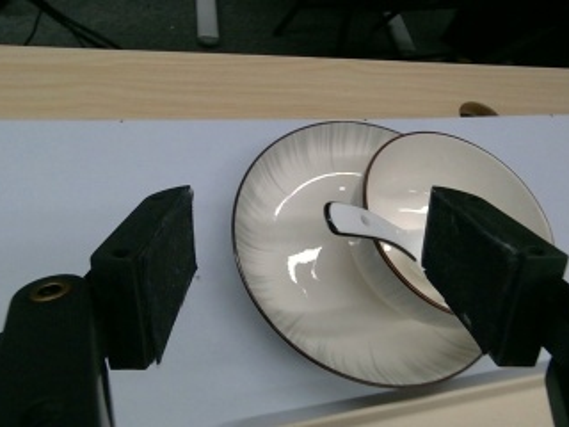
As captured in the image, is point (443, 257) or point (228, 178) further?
point (228, 178)

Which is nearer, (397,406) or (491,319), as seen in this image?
(491,319)

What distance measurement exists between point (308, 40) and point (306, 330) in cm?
134.8

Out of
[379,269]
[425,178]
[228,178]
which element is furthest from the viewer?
[228,178]

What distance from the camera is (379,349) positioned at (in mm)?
227

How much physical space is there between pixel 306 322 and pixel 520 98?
375mm

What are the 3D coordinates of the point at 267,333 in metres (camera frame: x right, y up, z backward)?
(-0.010, -0.071, -0.230)

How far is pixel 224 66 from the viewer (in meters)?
0.366

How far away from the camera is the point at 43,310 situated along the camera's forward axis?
63 millimetres

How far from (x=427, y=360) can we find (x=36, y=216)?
0.249m

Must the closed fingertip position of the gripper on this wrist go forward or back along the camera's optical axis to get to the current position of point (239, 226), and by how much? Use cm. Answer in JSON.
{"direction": "forward", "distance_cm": 11.9}

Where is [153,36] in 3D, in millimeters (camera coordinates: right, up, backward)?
(-436, 590, -1284)

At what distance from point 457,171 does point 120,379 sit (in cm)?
23.2

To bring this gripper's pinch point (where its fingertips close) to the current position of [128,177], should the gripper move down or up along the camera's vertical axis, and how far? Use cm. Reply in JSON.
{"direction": "up", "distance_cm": 2.7}

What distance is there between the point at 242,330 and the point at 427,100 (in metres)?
0.302

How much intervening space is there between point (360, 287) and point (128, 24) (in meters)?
1.372

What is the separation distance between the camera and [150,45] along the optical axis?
126.3 cm

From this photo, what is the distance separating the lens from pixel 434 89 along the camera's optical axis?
0.405 meters

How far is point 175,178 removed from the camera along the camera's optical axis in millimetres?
271

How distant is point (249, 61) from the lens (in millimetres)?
375

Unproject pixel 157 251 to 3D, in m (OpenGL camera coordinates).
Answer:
(-0.025, -0.007, -0.076)

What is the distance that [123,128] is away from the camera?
0.284 metres

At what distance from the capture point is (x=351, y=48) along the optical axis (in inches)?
54.67

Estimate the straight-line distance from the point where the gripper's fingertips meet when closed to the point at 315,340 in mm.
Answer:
132

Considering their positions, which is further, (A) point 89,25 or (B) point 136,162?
(A) point 89,25

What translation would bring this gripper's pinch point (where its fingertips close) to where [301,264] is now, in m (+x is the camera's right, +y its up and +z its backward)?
(0.000, -0.031, -0.138)

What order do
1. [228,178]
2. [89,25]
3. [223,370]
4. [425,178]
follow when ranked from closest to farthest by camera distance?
[223,370]
[425,178]
[228,178]
[89,25]
